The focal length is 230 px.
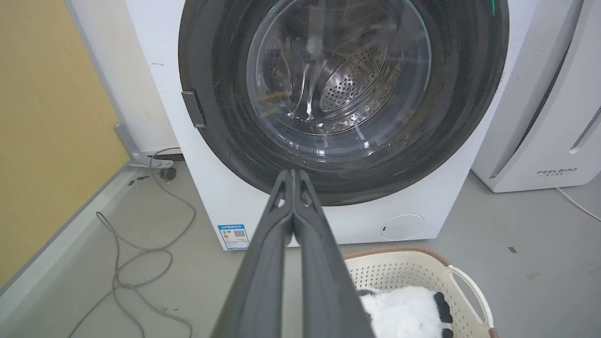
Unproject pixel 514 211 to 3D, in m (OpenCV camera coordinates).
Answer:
(0.708, 0.162, 0.717)

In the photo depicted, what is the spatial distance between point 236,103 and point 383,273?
0.483 m

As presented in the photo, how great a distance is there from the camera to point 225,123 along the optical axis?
0.395 metres

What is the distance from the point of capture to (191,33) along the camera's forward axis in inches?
12.28

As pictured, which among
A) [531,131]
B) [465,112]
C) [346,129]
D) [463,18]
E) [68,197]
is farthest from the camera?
[68,197]

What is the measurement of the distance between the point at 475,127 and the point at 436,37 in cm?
19.0

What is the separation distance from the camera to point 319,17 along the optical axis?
0.348 meters

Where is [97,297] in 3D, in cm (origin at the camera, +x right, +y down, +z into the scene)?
(-55.0, 37.2, 60.0)

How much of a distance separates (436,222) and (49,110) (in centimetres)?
118.9

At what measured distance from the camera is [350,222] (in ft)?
1.913

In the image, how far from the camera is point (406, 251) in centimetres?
48.9

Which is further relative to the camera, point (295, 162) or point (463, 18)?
point (295, 162)

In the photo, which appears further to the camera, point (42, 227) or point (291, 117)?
point (42, 227)

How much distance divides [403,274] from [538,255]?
17.10 inches

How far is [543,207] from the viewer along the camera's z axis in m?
0.719

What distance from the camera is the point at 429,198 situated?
540 mm

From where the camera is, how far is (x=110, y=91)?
0.898 metres

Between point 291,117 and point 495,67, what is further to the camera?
point 291,117

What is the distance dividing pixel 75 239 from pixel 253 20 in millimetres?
959

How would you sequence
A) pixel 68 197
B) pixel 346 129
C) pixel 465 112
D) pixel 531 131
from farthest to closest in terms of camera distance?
pixel 68 197 > pixel 531 131 > pixel 346 129 > pixel 465 112

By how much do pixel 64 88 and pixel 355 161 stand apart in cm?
95.4

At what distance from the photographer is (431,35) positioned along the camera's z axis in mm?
330

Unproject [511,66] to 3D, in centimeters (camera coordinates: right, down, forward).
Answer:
(35.9, -16.1, 36.5)
